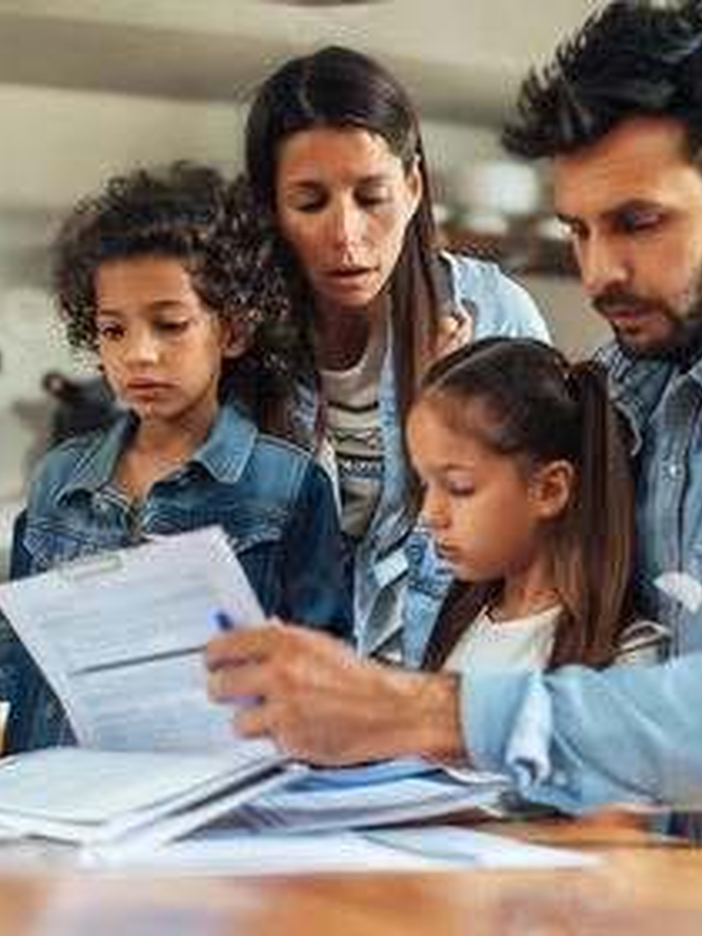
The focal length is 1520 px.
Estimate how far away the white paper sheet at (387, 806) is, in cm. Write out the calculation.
Endpoints: (235, 813), (506, 787)
Real span: about 17.2 cm
Span in pixels = sqrt((506 - 235)^2 + (813 - 787)^2) = 272 px
Depth = focal length * real span / span in pixels = 1520 * 17.2 / 272 = 96.1 cm
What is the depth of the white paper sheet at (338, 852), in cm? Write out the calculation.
Endpoints: (82, 865), (594, 855)
Real span: about 27.7 cm
Span in pixels = sqrt((594 - 82)^2 + (865 - 855)^2) = 512 px
Depth = focal length * real span / span in pixels = 1520 * 27.7 / 512 = 82.2 cm
